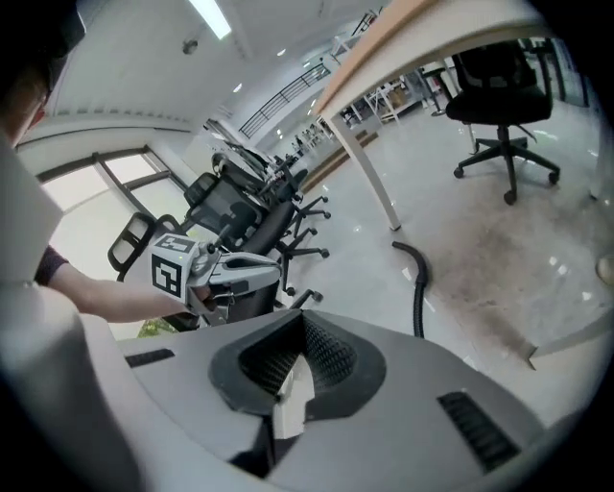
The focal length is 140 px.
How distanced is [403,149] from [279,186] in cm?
147.0

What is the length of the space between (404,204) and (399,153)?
96.0 centimetres

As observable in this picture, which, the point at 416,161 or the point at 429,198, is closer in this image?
the point at 429,198

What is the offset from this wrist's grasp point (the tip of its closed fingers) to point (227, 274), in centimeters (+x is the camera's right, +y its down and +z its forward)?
(-10.0, -0.8, 7.7)

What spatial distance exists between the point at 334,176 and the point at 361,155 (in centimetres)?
184.4

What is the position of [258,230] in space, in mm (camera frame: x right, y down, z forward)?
(-382, -95, 1146)

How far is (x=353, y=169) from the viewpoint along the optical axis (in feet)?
6.162

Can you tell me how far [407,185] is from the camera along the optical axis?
3.089 feet

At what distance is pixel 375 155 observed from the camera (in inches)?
67.23

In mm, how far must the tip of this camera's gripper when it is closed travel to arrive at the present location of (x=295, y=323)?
12

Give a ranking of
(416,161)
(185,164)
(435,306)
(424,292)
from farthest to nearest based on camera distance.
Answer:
(185,164) → (416,161) → (424,292) → (435,306)

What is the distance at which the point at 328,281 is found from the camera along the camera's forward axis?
907mm

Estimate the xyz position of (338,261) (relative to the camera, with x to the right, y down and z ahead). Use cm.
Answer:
(22.1, 13.6, 96.4)

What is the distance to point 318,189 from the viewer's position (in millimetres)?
2298

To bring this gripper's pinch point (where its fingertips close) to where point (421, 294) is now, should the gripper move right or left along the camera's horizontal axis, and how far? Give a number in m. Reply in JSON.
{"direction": "right", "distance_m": 0.484}

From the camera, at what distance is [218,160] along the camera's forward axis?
1.060 metres

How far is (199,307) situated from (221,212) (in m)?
1.165

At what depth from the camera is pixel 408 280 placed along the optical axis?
0.569 metres

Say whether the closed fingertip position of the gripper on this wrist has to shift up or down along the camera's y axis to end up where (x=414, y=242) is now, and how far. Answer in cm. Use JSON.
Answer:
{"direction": "up", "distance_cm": 4.8}

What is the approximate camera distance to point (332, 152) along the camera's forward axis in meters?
2.645

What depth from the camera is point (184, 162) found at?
1.632m

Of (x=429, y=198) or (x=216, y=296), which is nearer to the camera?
(x=216, y=296)

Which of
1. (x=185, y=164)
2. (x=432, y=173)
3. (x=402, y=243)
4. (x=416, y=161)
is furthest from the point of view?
(x=185, y=164)

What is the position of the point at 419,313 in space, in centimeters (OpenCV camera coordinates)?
(44.6, 28.1, 44.6)

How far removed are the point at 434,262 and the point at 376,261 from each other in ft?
0.973

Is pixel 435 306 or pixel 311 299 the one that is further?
pixel 311 299

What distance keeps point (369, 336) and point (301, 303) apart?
797mm
